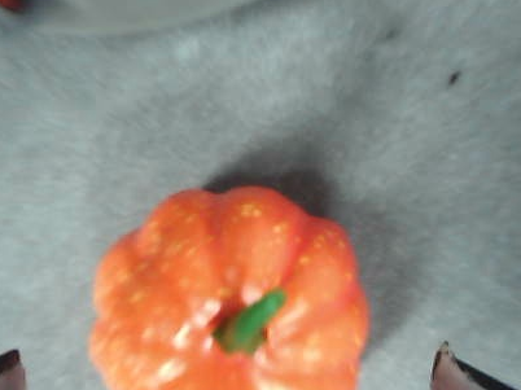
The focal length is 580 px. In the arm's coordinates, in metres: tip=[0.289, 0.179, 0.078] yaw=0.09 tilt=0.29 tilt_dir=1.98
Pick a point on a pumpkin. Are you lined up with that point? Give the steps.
Pumpkin: pixel (230, 332)
Where the gripper would land: (235, 350)
Error right in the image ≈ -0.002 m
Error up in the image ≈ 0.005 m
Image right, in the arm's axes = (cos(yaw), sin(yaw)) = (cos(0.09), sin(0.09)) = (0.996, 0.090)
Image up, in the arm's axes = (-sin(yaw), cos(yaw)) = (-0.090, 0.996)
Move = error right · image right + error up · image up = -0.002 · (0.996, 0.090) + 0.005 · (-0.090, 0.996) = (-0.002, 0.005) m
New position = tip + move = (0.289, 0.179) + (-0.002, 0.005) = (0.287, 0.184) m
Distance to move = √((-0.002)² + 0.005²) = 0.005 m
Lined up (within 0.02 m)? 0.005 < 0.02, so yes
